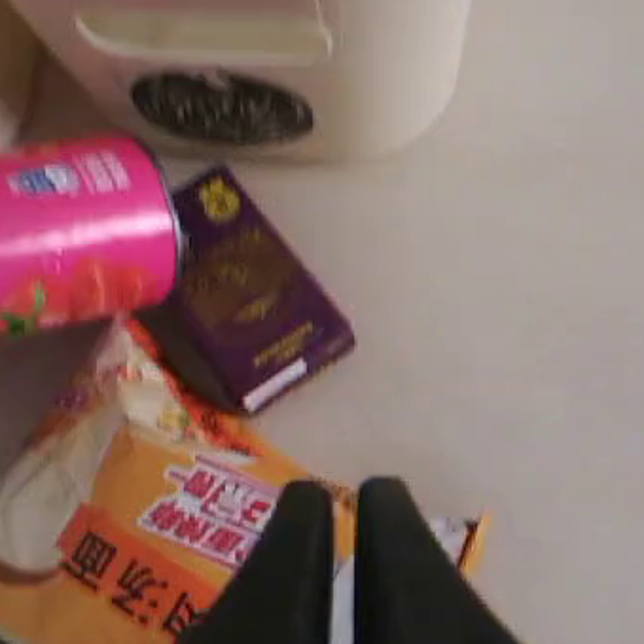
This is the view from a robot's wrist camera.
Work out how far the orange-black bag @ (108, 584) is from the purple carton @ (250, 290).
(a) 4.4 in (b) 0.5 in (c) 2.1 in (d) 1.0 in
a
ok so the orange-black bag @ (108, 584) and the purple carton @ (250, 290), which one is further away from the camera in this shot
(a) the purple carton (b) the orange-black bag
a
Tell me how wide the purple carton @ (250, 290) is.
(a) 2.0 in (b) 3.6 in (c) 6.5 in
a
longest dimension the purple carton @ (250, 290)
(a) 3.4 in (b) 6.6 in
a
